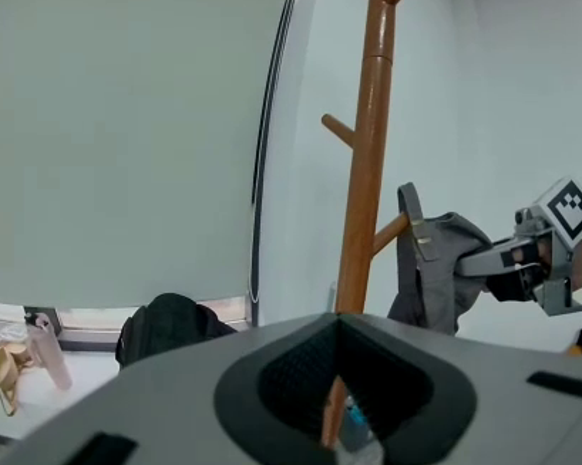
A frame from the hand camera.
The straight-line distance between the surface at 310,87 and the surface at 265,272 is 22.8 in.
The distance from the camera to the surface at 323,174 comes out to 23.2 in.
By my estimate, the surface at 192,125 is 23.5 in from the camera.
